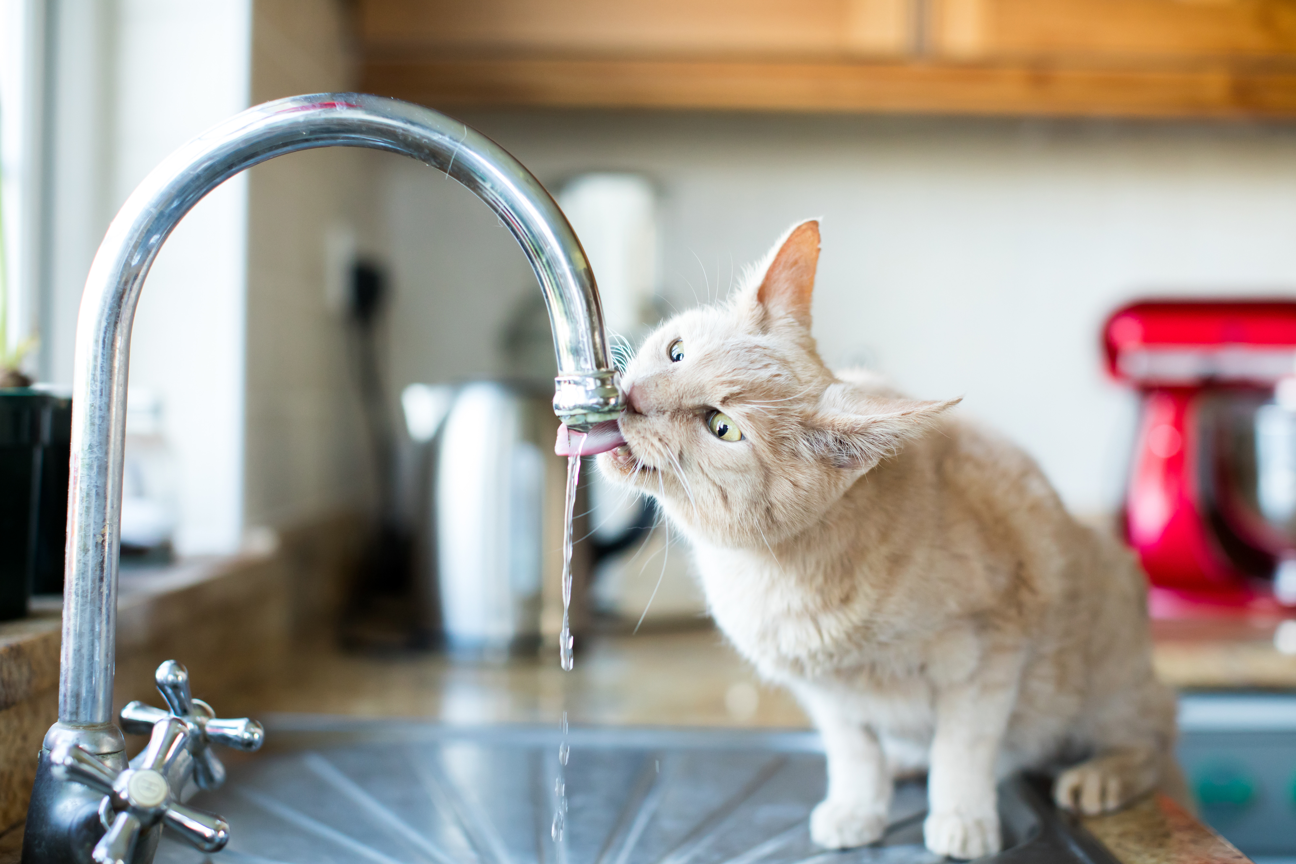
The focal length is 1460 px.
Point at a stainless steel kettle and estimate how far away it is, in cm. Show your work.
Position in the image: (495, 524)
Endpoints: (490, 381), (498, 655)
Size in the image = √((498 - 490)² + (655 - 381)²) = 274 px
True size ≈ 22.0 cm
Distance from the camera = focal length · true size / size in the image = 1460 · 22.0 / 274 = 117.2 cm
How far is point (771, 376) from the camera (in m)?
0.726
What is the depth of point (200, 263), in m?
1.066
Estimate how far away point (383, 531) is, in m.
1.475
